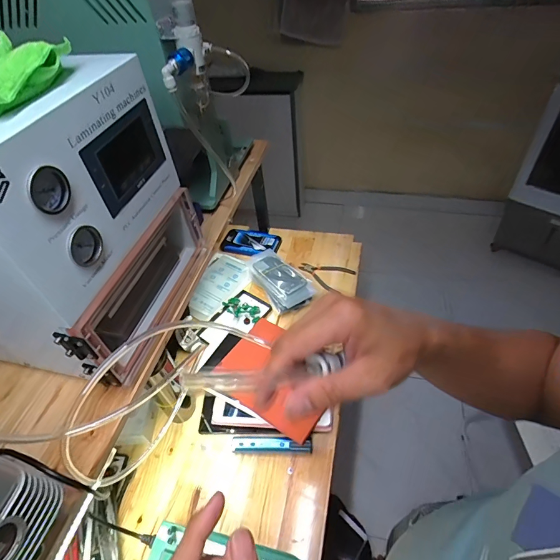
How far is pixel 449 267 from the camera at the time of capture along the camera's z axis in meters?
1.753

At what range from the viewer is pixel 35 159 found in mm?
326

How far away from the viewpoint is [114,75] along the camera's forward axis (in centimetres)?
39.3

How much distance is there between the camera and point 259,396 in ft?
0.765

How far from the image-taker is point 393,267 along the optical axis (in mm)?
1813

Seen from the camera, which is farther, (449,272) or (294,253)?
(449,272)

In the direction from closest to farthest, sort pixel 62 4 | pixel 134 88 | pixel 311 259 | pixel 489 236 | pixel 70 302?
pixel 70 302
pixel 134 88
pixel 62 4
pixel 311 259
pixel 489 236

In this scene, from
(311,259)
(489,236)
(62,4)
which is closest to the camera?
(62,4)

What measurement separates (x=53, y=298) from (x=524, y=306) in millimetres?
1858

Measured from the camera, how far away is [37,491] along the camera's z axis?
13.44 inches

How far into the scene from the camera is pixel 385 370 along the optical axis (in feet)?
0.793

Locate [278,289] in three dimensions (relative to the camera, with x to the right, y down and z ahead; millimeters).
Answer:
(-4, 24, 904)

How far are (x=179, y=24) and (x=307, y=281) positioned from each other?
584 millimetres

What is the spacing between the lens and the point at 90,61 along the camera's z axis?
42.2 centimetres

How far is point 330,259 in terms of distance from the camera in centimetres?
101.2

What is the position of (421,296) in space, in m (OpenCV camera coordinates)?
(0.706, 0.083, 1.825)

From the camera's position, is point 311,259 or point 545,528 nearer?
point 545,528

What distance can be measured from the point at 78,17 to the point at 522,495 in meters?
0.708

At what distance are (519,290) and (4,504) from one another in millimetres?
1886

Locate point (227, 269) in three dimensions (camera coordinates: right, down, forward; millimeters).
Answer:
(-146, -29, 1020)

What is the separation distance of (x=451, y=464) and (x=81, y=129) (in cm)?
144.3

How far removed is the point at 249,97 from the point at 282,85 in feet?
0.445

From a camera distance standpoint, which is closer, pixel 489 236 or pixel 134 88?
pixel 134 88
